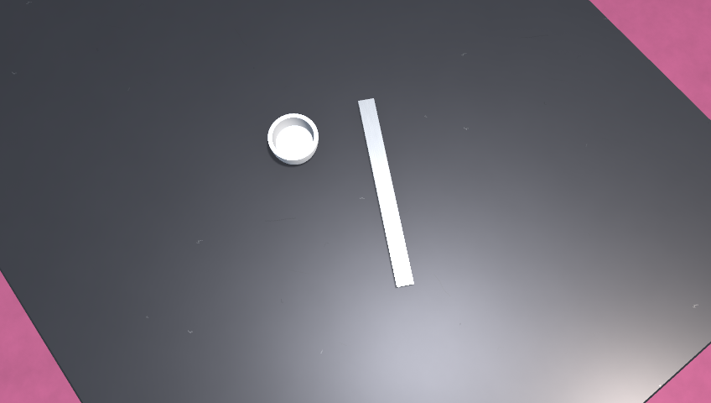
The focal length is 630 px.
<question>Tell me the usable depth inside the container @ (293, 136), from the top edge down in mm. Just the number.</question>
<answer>14</answer>
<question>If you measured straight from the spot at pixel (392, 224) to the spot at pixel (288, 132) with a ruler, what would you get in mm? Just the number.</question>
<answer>130</answer>
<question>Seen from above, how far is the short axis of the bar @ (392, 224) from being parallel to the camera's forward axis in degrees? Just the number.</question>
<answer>79</answer>
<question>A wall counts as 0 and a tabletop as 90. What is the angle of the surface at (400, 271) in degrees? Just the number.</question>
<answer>90</answer>
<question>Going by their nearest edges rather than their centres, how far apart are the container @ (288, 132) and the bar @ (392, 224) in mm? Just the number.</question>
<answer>44</answer>
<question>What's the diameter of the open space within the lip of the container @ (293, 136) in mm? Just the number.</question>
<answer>38</answer>
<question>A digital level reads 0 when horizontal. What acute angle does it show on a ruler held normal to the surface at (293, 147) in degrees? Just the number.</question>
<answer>90</answer>
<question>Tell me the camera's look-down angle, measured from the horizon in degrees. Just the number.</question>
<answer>73</answer>
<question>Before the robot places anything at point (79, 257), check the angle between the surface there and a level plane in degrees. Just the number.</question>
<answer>0</answer>
